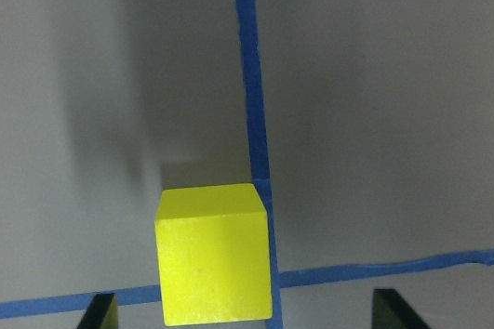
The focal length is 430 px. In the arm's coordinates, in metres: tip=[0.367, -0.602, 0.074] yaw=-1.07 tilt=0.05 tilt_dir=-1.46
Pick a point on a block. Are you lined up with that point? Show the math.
Block: at (213, 267)
Spot straight below the gripper: (234, 267)
Offset right in the picture: about -0.009 m
Offset up in the picture: about 0.000 m
Picture right, in the arm's axes = (cos(yaw), sin(yaw)) = (cos(-1.07), sin(-1.07)) = (0.480, -0.877)
Picture up, in the arm's axes = (-sin(yaw), cos(yaw)) = (0.877, 0.480)
Move = offset right * picture right + offset up * picture up = -0.009 * (0.480, -0.877) + 0.000 * (0.877, 0.480) = (-0.004, 0.008) m
New position = tip + move = (0.367, -0.602) + (-0.004, 0.008) = (0.363, -0.594) m
Distance to move = sqrt((-0.004)^2 + 0.008^2) = 0.009 m
Lined up (within 0.02 m)? 0.009 < 0.02, so yes
